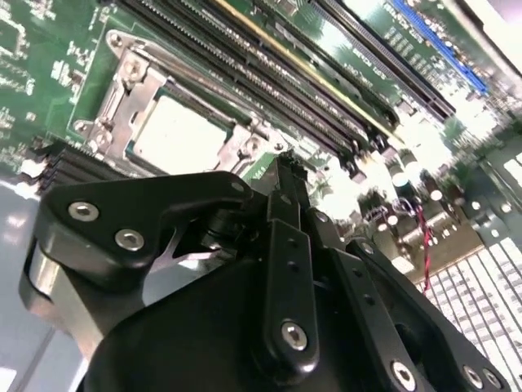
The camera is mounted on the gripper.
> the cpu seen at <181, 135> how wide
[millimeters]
roughly 42 mm
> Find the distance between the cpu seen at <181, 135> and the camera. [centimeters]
roughly 17.0 cm
